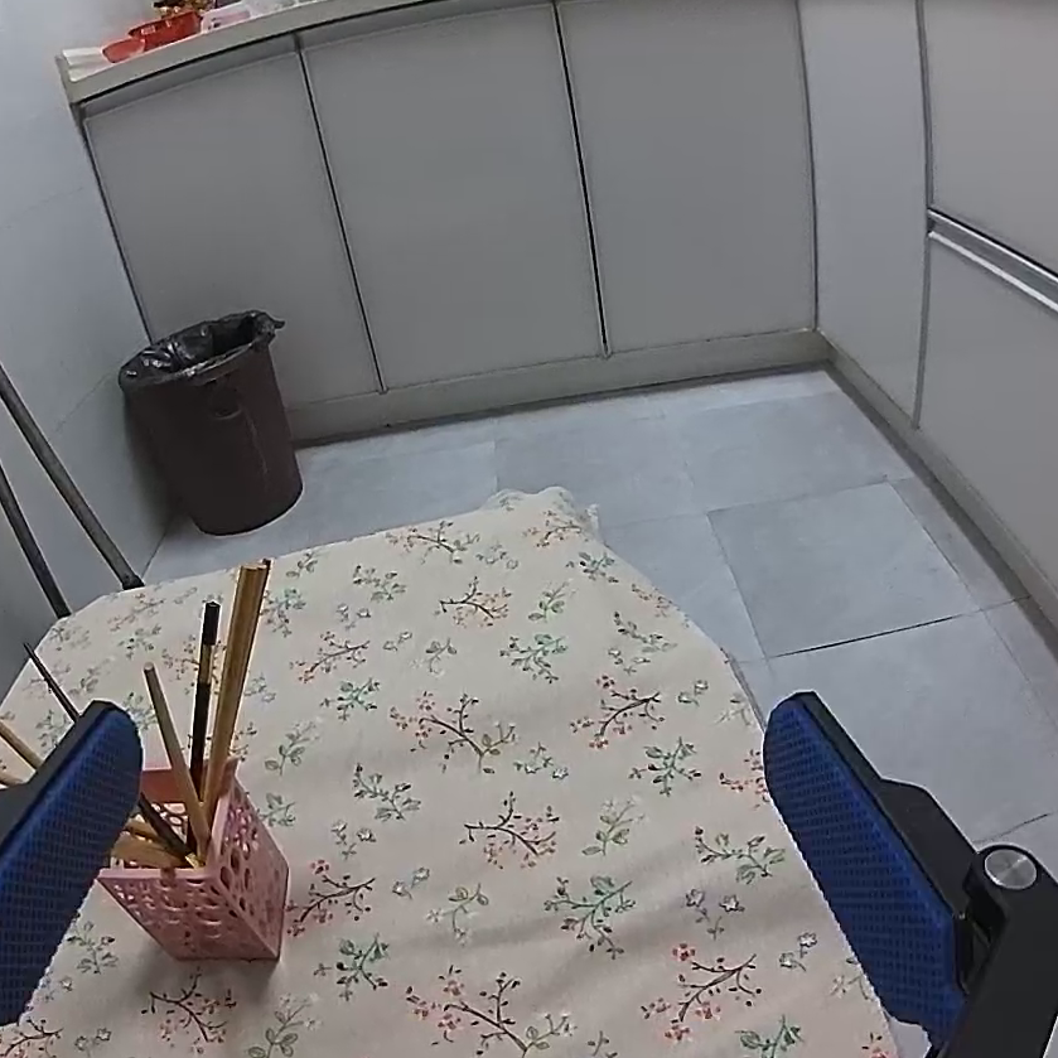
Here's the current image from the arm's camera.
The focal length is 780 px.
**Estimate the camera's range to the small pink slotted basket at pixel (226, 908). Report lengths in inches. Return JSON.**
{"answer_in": 13.6}

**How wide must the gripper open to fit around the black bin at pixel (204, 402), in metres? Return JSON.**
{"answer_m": 0.232}

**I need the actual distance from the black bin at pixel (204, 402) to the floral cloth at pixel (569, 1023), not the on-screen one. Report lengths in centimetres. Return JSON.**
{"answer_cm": 101.5}

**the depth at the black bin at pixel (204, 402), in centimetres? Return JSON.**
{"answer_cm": 114.2}

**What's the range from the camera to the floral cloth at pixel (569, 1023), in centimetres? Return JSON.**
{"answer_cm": 31.8}

